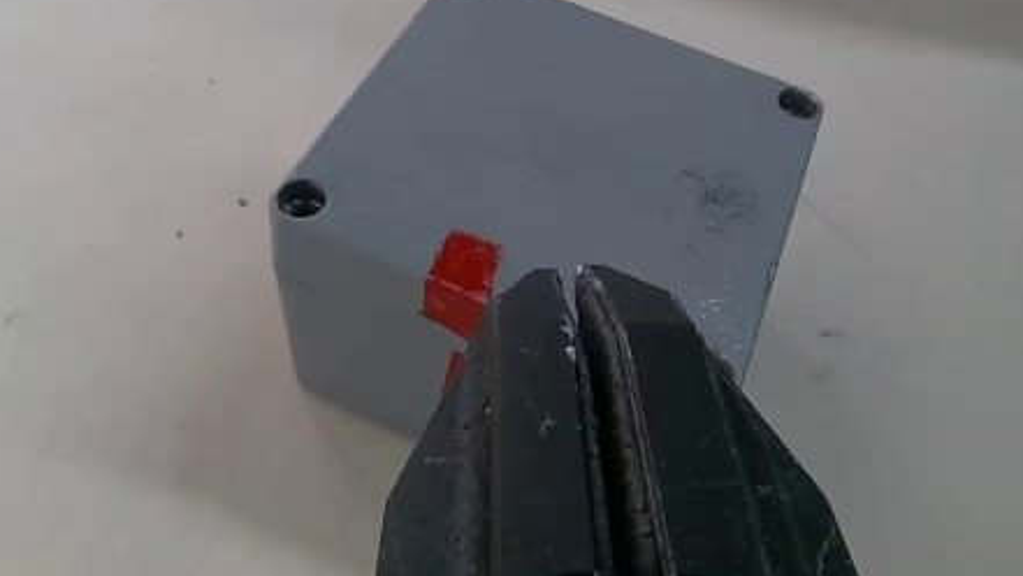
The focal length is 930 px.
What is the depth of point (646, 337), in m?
0.076
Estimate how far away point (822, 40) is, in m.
0.272
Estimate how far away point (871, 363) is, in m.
0.203
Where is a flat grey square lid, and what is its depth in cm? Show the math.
Position in the image: (599, 147)
Opposite edges: (352, 98), (785, 229)
Size in pixels = √((785 − 352)² + (229 − 98)²) = 452 px
Physical size ≈ 7.5 cm
Distance = focal length × physical size / size in pixels = 930 × 7.5 / 452 = 15.4 cm
